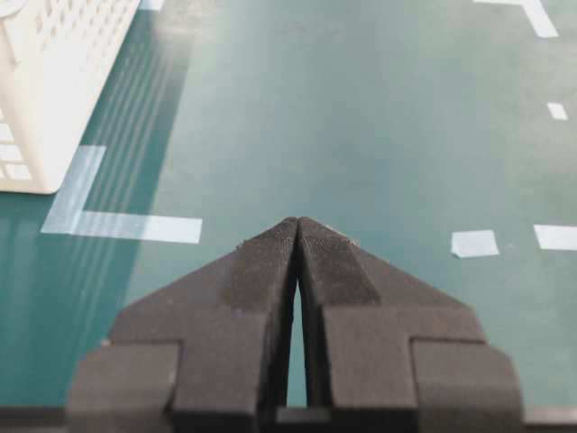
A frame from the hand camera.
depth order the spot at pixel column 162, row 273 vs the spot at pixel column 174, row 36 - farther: spot at pixel column 174, row 36
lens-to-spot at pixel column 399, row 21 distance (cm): 48
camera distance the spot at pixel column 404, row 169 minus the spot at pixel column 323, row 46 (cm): -9
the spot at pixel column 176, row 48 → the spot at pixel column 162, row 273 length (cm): 21
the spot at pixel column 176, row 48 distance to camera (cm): 43
